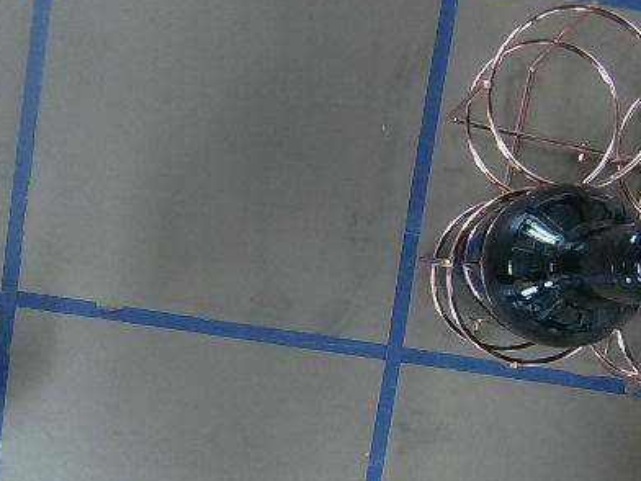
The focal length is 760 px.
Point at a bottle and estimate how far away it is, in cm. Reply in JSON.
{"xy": [560, 264], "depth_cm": 30.9}
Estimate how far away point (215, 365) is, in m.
0.483
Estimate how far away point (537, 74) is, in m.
0.471
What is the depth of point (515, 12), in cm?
46.6
